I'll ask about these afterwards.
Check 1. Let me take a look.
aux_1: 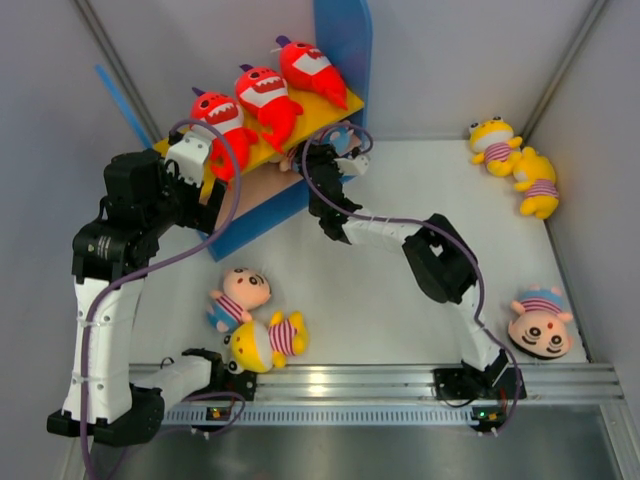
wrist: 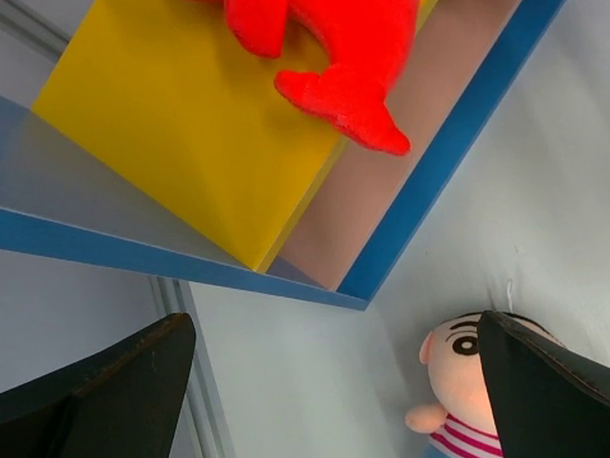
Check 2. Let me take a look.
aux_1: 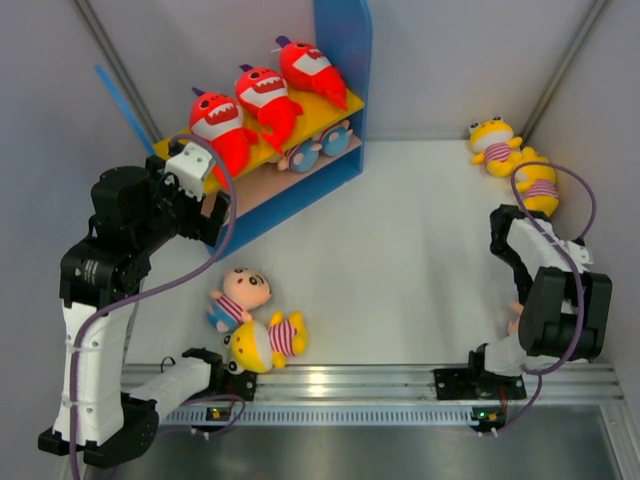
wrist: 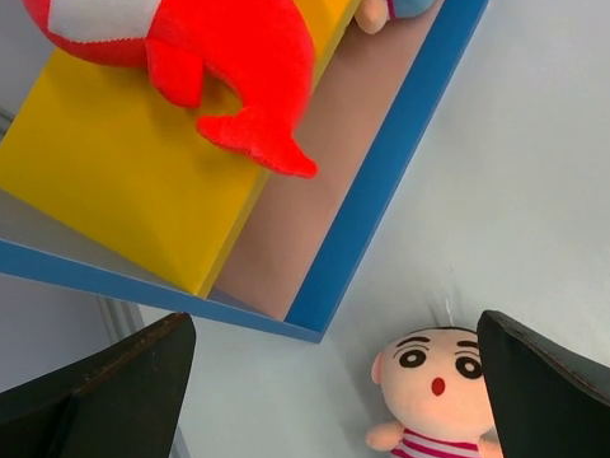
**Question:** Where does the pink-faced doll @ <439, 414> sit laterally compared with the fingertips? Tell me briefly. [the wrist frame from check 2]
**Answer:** 0.088 m right, roughly.

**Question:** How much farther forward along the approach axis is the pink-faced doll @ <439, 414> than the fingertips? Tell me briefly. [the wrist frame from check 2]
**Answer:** I'd say 0.088 m.

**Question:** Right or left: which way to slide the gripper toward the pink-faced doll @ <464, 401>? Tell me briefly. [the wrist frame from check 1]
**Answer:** Right!

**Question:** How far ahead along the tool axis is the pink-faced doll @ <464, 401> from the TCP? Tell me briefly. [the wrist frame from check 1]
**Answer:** I'd say 0.089 m.

